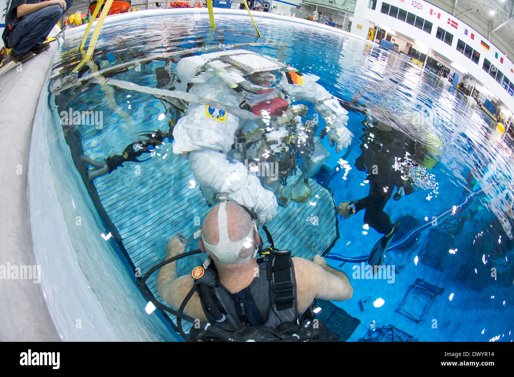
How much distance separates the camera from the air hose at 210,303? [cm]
Approximately 114.1 cm.
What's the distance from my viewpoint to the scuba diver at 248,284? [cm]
It's about 119.6 cm away.
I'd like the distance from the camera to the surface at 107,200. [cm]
135.7 cm from the camera.
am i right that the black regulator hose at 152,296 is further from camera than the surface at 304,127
No.
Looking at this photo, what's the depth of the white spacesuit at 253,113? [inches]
60.8 in.
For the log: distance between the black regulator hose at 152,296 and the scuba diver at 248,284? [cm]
I get 37.5 cm.
